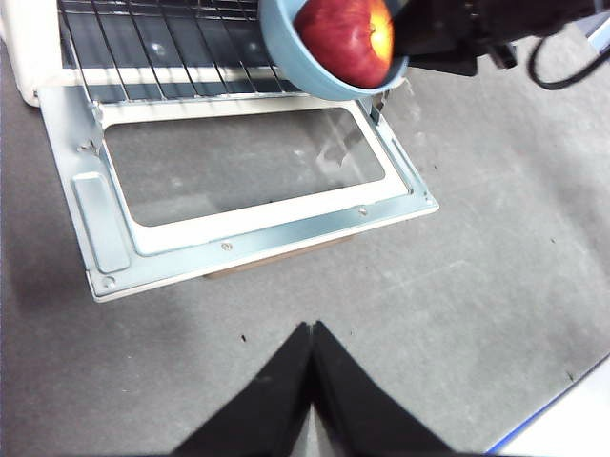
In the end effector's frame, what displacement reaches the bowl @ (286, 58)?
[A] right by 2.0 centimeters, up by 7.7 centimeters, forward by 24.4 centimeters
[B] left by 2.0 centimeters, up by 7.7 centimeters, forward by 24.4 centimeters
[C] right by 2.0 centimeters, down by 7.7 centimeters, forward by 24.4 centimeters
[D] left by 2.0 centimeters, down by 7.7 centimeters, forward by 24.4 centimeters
[B] left by 2.0 centimeters, up by 7.7 centimeters, forward by 24.4 centimeters

